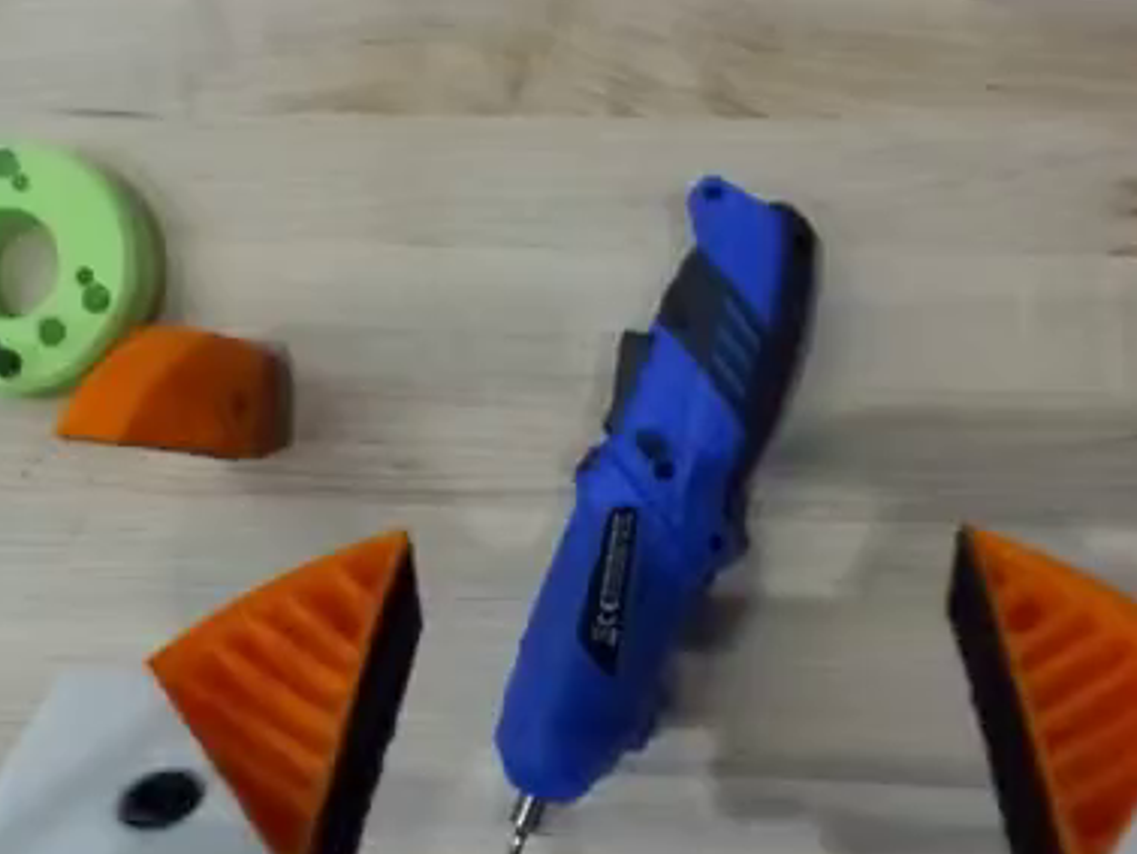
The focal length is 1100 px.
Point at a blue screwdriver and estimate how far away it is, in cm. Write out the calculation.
Pixel: (665, 505)
Edge pixels: (565, 800), (762, 201)
Apparent span = sqrt((762 - 565)^2 + (800 - 201)^2) = 631 px
Actual span: about 19.5 cm
Distance from the camera = focal length * actual span / apparent span = 1100 * 19.5 / 631 = 34.0 cm
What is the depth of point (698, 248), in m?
0.35
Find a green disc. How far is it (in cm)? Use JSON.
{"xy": [22, 264], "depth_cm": 39.4}
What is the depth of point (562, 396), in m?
0.38
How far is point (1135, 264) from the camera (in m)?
0.37
